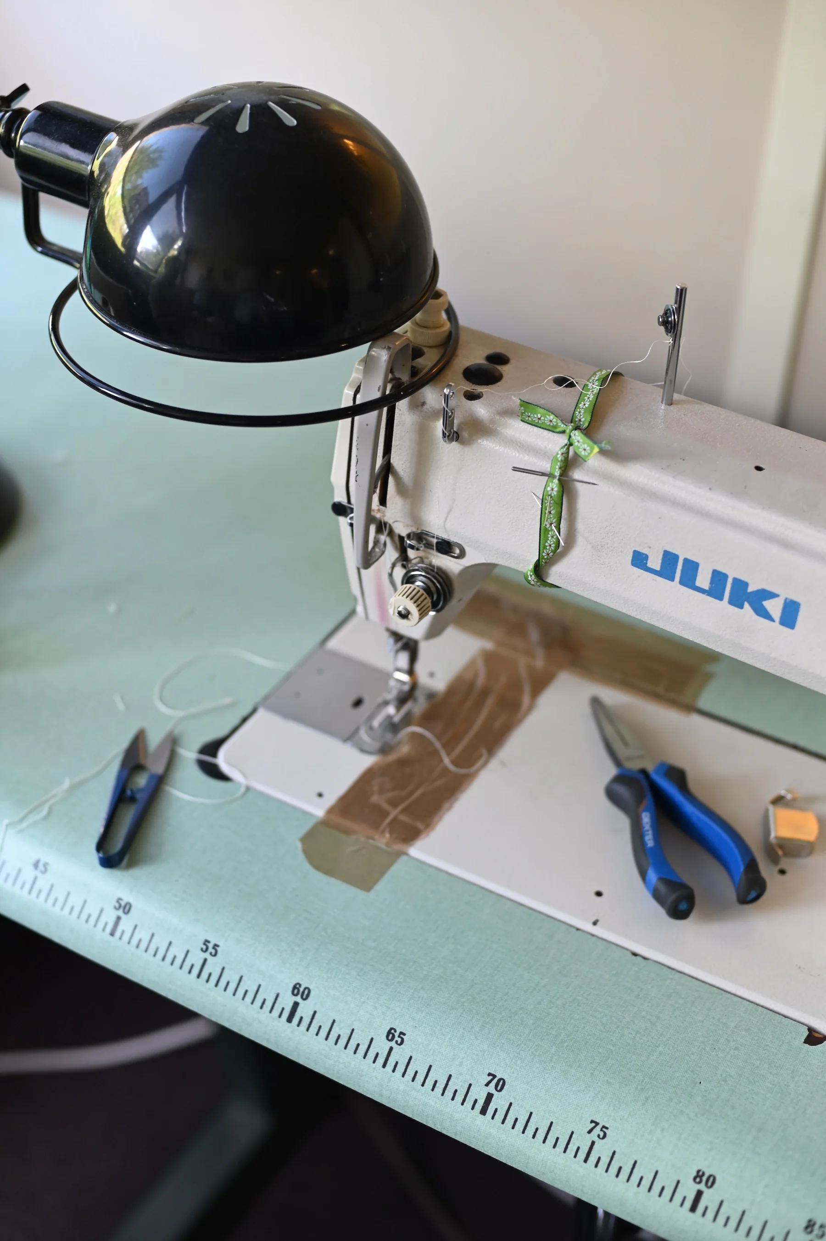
Question: Who's farther from the camera here, the spot at pixel (817, 456) or the thread snips located at (133, 793)?
Answer: The thread snips located at (133, 793)

Question: Is the green ribbon bow less than 40 centimeters away from where the picture was taken?
Answer: No

Question: Please tell me the depth of the spot at pixel (139, 254) as seen from the camera.
Answer: 78.3 centimeters

Question: Distance from the spot at pixel (631, 454) to the green ribbon bow located at (561, 465)?
Answer: 3.2 centimeters

Question: how far away is the brown masking tape located at (488, 717) from the camera in this shot
Answer: 102.9 centimeters

Question: So how far is the brown masking tape located at (488, 717) from the thread snips located at (133, 793)?
Answer: 19.7 centimeters

Question: Is the gap between the camera and the spot at pixel (631, 454) smaller than 200 centimeters?
Answer: Yes

